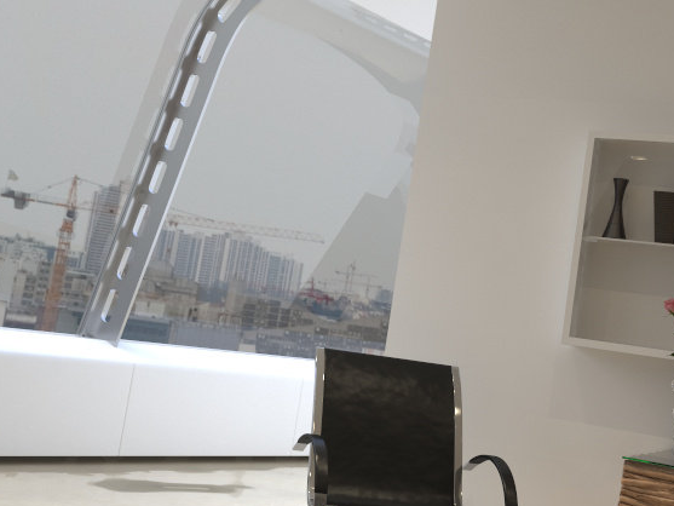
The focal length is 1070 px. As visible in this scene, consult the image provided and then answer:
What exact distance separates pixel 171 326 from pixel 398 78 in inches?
99.2

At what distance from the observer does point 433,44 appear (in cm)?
513

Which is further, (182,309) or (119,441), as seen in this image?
(182,309)

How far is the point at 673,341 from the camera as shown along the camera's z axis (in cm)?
426

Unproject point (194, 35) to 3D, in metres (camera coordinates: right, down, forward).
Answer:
(-0.91, -1.38, 6.86)

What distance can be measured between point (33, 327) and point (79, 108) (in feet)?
4.66

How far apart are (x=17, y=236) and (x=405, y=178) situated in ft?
11.0

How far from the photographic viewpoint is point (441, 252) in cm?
498

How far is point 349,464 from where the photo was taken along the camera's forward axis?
4245 millimetres

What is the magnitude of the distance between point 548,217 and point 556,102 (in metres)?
0.53

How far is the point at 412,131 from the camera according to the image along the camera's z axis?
28.4ft

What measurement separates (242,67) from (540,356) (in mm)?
3440

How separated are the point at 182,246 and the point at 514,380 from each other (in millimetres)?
3358

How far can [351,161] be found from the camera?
8297mm

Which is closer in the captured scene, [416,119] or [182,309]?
[182,309]

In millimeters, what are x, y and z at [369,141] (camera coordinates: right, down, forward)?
(256, -874, 8348)

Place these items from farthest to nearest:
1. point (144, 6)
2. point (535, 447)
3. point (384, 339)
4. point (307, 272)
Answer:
point (384, 339) → point (307, 272) → point (144, 6) → point (535, 447)

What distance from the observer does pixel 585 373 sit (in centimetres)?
459

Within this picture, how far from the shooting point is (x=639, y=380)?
14.7ft

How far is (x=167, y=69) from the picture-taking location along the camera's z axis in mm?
6867

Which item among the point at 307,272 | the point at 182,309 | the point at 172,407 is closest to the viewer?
the point at 172,407

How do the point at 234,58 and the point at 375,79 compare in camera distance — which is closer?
the point at 234,58

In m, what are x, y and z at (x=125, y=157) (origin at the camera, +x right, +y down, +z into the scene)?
(-1.33, -0.60, 6.90)
